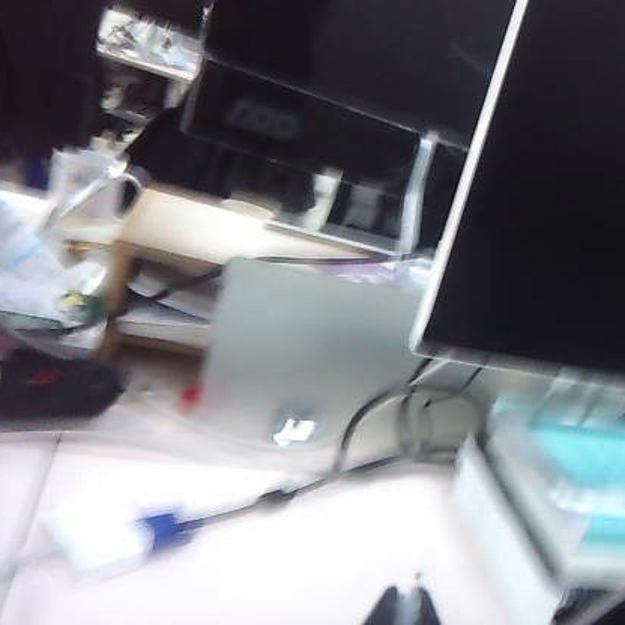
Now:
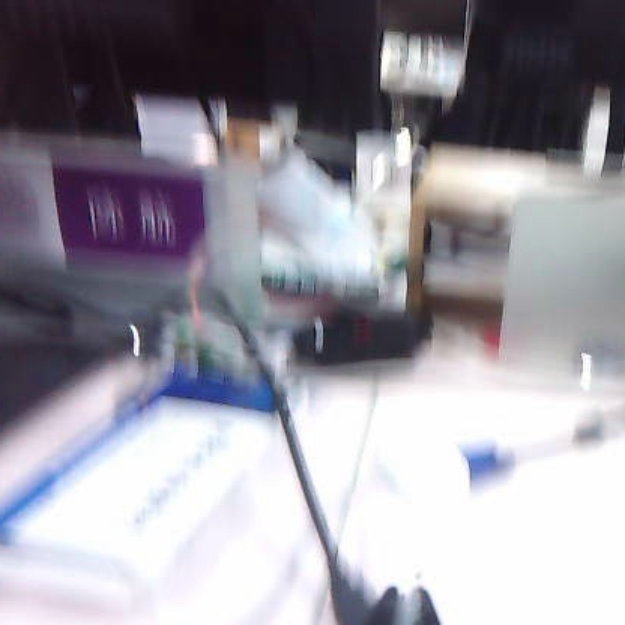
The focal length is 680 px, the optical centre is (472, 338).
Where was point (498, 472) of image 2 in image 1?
[179, 542]
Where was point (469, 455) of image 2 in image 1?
[153, 523]
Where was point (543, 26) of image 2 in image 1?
[275, 96]
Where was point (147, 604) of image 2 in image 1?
out of view
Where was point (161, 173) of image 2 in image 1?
out of view
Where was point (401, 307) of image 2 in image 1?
[93, 351]
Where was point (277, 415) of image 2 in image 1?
out of view
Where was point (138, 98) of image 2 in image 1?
out of view
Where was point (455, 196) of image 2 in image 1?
[167, 244]
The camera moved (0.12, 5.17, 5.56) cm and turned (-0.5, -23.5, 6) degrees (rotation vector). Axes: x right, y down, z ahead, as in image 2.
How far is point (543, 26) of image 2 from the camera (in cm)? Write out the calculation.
In image 1: (275, 96)
Lens distortion: small
Corrected for the turn = (275, 96) rotated by (0.5, 23.5, -6) degrees = (535, 105)
Disparity in y = 105 - 26 = 79 px
Pixels from centre = 105 - 338 = -233 px
Depth = (focal length × move down - pixels from centre × move ahead) / disparity = (680 × 5.17 - (-233) × 5.56) / 79 = (3515.6 - (-1295.48)) / 79 = 4811.08 / 79 = 60.9 cm
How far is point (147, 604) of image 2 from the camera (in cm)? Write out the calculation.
In image 1: out of view, so can't triangulate
Estimated depth ≈ 32.3 cm
